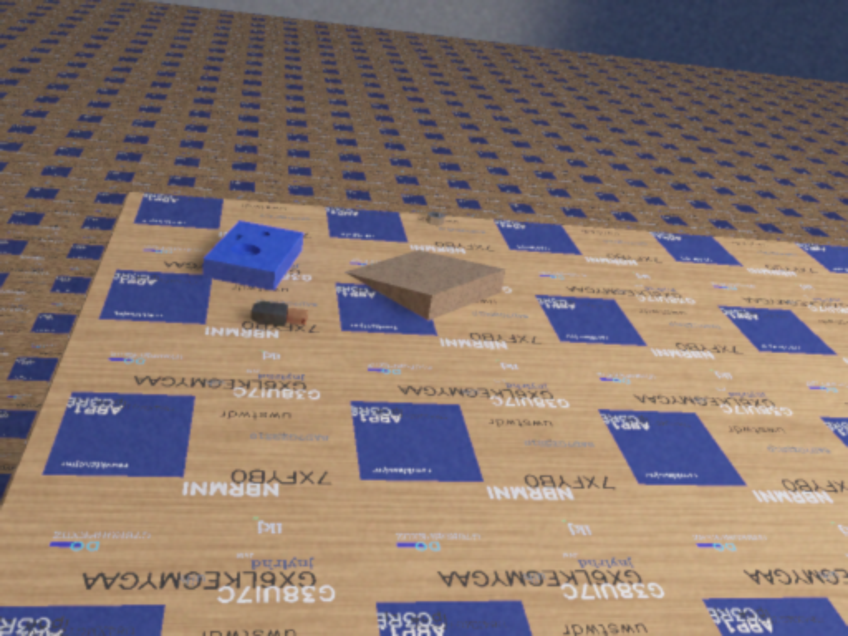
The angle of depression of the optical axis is 28°.
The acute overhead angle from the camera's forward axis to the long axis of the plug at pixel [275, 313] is 84°.
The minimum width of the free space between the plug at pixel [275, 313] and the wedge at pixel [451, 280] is 8.3 centimetres.
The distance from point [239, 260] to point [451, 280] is 17.3 centimetres.
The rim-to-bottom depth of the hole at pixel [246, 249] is 0.7 centimetres.
